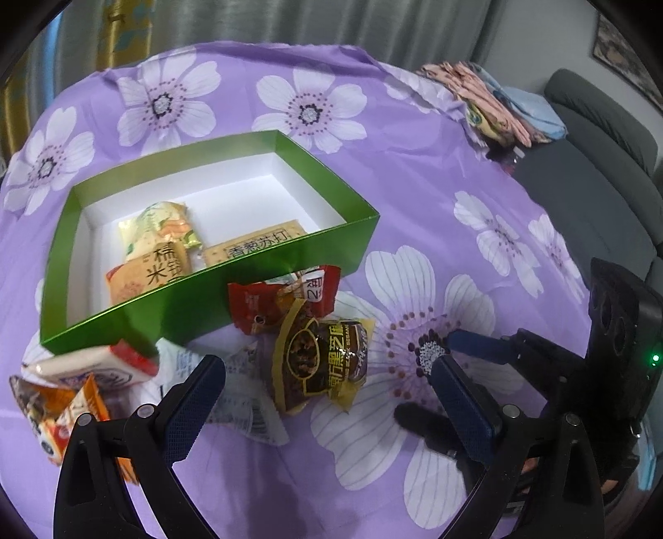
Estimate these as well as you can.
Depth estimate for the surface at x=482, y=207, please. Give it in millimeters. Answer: about 443 mm
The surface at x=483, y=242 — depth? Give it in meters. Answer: about 0.342 m
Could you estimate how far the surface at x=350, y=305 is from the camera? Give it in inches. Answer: about 8.8 in
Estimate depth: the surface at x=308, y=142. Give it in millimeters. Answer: about 429 mm
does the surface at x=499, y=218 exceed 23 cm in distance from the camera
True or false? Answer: true
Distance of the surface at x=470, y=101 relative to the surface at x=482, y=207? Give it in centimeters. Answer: about 34.0 cm
